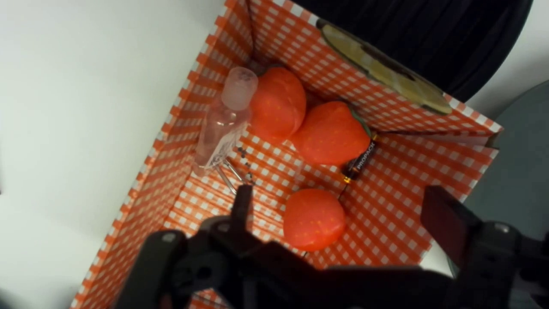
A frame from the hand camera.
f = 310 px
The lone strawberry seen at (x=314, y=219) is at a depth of 24.0 cm.
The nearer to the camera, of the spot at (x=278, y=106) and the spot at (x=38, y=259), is the spot at (x=278, y=106).
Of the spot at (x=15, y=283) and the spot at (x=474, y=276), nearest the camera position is the spot at (x=474, y=276).
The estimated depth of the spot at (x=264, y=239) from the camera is 29.2 cm.
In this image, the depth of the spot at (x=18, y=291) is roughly 29.2 cm.
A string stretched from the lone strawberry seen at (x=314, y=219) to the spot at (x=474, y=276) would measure 16.1 cm.
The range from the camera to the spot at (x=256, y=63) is 25.7 cm.
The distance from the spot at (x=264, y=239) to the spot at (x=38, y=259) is 20.6 cm.
